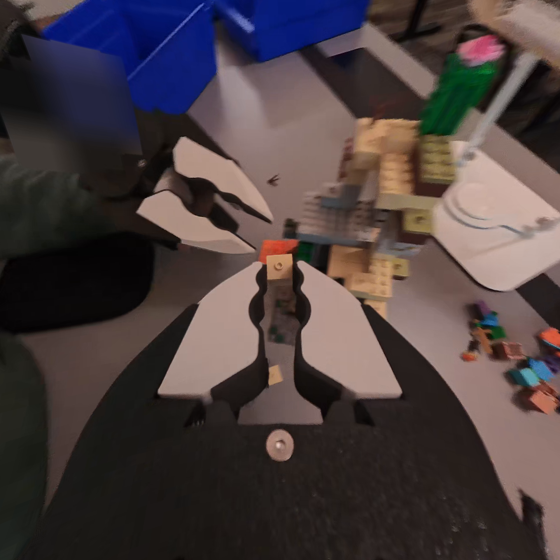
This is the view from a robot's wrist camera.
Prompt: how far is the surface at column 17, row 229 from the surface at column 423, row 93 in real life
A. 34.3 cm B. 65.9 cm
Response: B

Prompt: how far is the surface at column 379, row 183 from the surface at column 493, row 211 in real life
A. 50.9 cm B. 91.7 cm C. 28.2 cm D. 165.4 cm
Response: C

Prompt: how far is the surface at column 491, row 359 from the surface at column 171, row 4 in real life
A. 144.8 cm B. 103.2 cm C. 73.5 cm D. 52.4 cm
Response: C

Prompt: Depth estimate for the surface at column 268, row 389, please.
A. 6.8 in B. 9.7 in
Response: B

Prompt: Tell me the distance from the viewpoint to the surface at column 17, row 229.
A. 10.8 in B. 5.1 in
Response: A

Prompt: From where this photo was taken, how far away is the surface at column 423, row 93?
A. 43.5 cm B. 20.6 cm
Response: A

